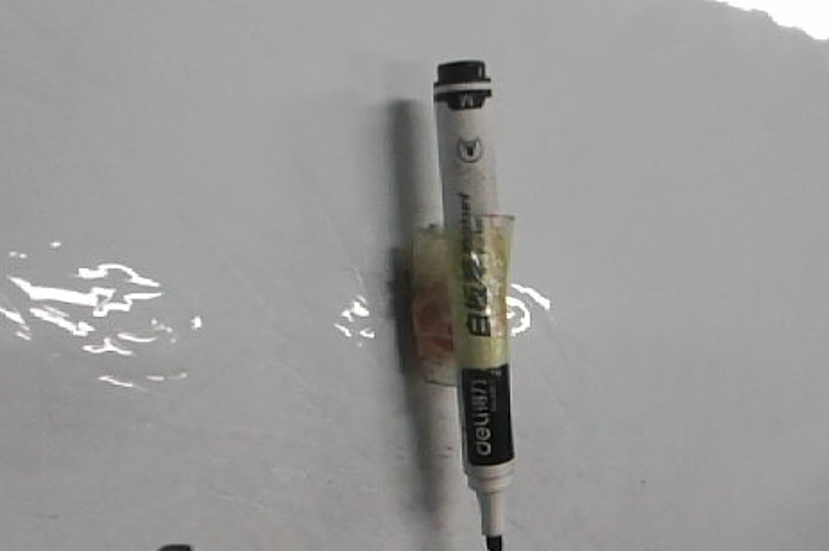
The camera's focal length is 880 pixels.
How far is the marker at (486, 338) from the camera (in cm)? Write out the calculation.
Physical size: about 13.2 cm
Endpoints: (463, 61), (503, 539)
Size in the image = sqrt((503 - 463)^2 + (539 - 61)^2) = 480 px
Depth = focal length * physical size / size in the image = 880 * 13.2 / 480 = 24.2 cm
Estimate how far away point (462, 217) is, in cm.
23.1
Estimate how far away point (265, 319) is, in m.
0.23
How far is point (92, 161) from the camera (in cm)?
19.7
